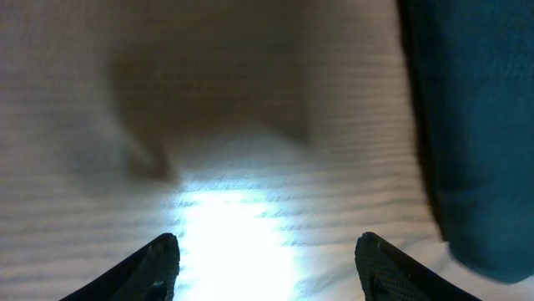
To line the gripper up with the black fabric seen at (471, 43), it should move 9.5 centimetres to the right and 6.2 centimetres up.
The z-distance from the camera to the black fabric seen at (471, 43) is 12.4 centimetres.
